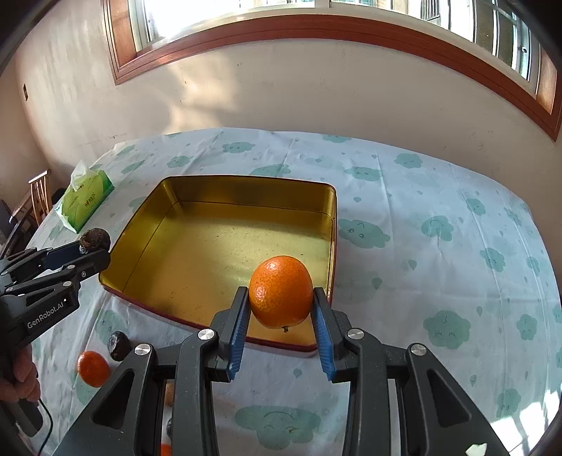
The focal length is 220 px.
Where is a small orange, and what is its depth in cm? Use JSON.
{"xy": [281, 282], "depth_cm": 10.3}
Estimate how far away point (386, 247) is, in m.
0.234
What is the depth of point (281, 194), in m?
0.258
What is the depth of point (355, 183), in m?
0.311
